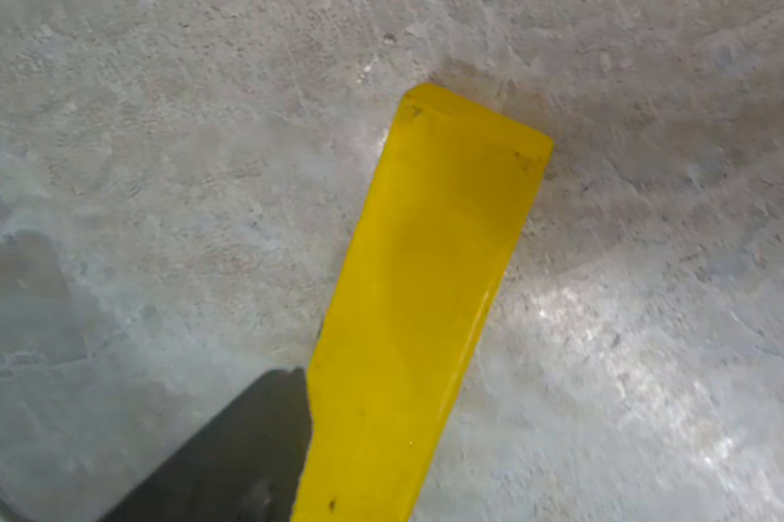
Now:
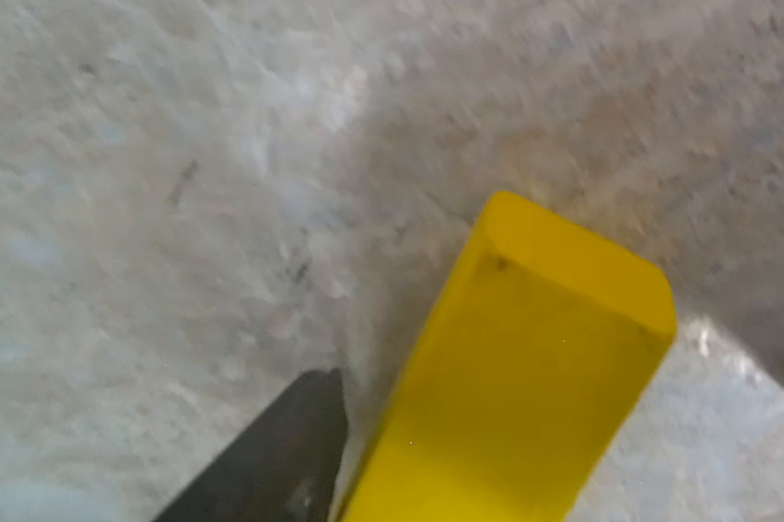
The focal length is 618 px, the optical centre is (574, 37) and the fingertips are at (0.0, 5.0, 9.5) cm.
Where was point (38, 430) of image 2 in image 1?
[276, 311]
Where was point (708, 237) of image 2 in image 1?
out of view
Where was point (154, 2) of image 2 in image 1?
out of view
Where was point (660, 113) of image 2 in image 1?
out of view
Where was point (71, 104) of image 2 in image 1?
[371, 60]
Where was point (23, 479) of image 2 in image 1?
[252, 351]
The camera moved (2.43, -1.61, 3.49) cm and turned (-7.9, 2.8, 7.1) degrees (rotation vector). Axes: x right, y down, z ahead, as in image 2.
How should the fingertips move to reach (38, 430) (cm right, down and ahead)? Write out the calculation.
Match in image 1: (276, 311)
Lens distortion: small
Without the rotation = (276, 311) rotated by (7.9, -2.8, -7.1) degrees = (285, 254)
Shift in x = 285 - 38 = 247 px
Pixels from centre = 285 - 574 = -289 px
Depth = (focal length * move right - pixels from centre * move ahead) / shift = (618 * 2.43 - (-289) * 3.49) / 247 = (1501.74 - (-1008.61)) / 247 = 2510.35 / 247 = 10.2 cm
Right of the camera: about -8.9 cm
Down from the camera: about 6.1 cm
From the fingertips = (right, down, depth) - fingertips = (-8.9, 6.1, 10.2) - (0.0, 5.0, 9.5) = (-8.9, 1.1, 0.7) cm
Is that point where the fingertips would close? no
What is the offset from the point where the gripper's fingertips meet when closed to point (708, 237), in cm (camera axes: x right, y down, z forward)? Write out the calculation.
Match in image 1: out of view, so can't triangulate
Estimated depth: about 9.1 cm
Right of the camera: about 2.0 cm
Down from the camera: about 2.8 cm
From the fingertips = (right, down, depth) - fingertips = (2.0, 2.8, 9.1) - (0.0, 5.0, 9.5) = (2.0, -2.2, -0.4) cm
Is that point where the fingertips would close? no
